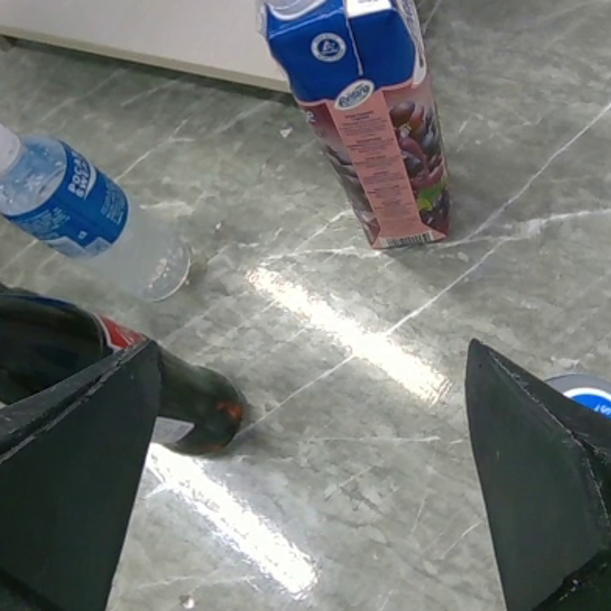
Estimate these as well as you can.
**A caption banner slides in from one edge of the photo. From which edge, bottom or top, must it come to cover the cola bottle at <13, 345> before the Pocari Sweat bottle at <47, 189>?**
Bottom

**Calling sorted(objects, key=lambda o: o.y) on pixel coordinates with y pointing down, which is first, the Pocari Sweat bottle at <47, 189> or the cola bottle at <13, 345>?**
The Pocari Sweat bottle

